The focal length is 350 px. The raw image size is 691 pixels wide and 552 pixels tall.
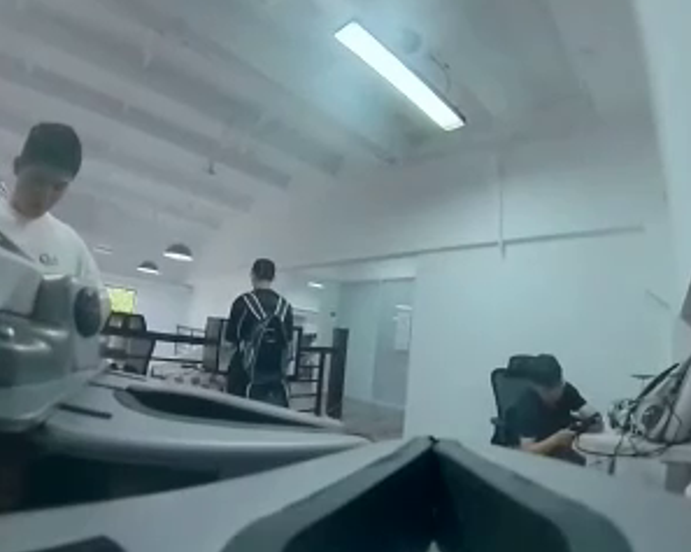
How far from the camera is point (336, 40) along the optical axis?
7.700ft

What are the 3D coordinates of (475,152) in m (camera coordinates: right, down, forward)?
(1.300, -1.301, 3.357)

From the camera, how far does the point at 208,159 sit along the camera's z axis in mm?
4536

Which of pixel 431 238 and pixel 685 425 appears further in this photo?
pixel 431 238

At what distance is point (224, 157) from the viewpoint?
451.1 cm

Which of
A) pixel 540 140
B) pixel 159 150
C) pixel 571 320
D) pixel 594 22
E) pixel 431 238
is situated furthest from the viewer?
pixel 159 150

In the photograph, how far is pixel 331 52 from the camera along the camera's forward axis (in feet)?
8.120

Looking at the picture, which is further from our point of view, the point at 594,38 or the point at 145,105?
the point at 145,105

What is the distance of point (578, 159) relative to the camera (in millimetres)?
2531

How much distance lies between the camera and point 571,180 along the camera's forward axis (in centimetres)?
256.0

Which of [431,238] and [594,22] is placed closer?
[594,22]

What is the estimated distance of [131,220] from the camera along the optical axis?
5735mm

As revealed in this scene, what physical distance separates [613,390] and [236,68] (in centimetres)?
399.9

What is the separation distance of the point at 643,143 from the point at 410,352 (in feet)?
9.785

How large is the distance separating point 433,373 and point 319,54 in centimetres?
297.8

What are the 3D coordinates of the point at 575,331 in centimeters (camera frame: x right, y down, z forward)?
(178.8, 46.1, 235.8)

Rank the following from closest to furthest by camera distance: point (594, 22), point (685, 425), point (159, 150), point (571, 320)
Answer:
point (685, 425) < point (594, 22) < point (571, 320) < point (159, 150)

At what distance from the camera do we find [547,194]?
8.875 feet

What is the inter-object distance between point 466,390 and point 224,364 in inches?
82.38

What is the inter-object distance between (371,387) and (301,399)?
2.790 ft

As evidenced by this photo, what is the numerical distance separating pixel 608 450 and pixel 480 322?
73.01 inches

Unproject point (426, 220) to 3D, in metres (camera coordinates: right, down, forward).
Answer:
(0.851, -0.603, 3.675)

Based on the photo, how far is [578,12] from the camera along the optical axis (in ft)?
4.957
